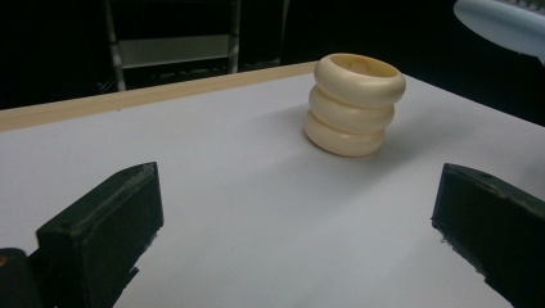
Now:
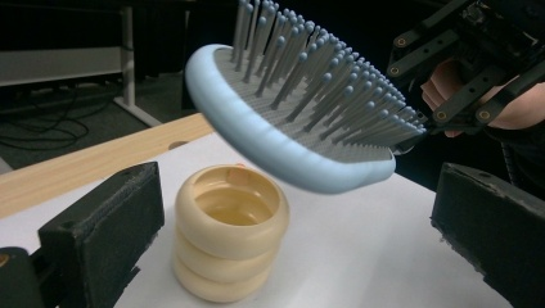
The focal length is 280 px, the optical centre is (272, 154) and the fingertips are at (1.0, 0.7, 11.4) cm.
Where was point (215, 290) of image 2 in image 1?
[327, 135]
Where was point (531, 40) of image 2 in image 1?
out of view
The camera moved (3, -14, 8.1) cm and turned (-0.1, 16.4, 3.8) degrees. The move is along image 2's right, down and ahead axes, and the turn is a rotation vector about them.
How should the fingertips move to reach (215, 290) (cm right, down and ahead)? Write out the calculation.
Match in image 1: (327, 135)
Lens distortion: small
With the camera's turn undone = (327, 135) rotated by (0.1, -16.4, -3.8) degrees = (245, 134)
Shift in y = 134 - 290 = -156 px
Pixels from centre = 134 - 154 = -20 px
Depth = (focal length × move down - pixels from centre × move ahead) / shift = (280 × (-14) - (-20) × 8.1) / (-156) = (-3920 - (-162)) / (-156) = -3758 / (-156) = 24.1 cm
Right of the camera ≈ -5.0 cm
Down from the camera ≈ 11.9 cm
From the fingertips = (right, down, depth) - fingertips = (-5.0, 11.9, 24.1) - (1.0, 0.7, 11.4) = (-6.0, 11.2, 12.7) cm
Between the fingers? no
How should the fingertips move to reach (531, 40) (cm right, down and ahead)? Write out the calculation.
Match in image 1: out of view, so can't triangulate
Depth by eye ≈ 15.8 cm
Right of the camera = (x - centre x) × depth / focal length = (531 - 272) × 15.8 / 280 = 14.6 cm
Down from the camera = (y - centre y) × depth / focal length = (40 - 154) × 15.8 / 280 = -6.4 cm
From the fingertips = (right, down, depth) - fingertips = (14.6, -6.4, 15.8) - (1.0, 0.7, 11.4) = (13.6, -7.1, 4.4) cm
Between the fingers? no
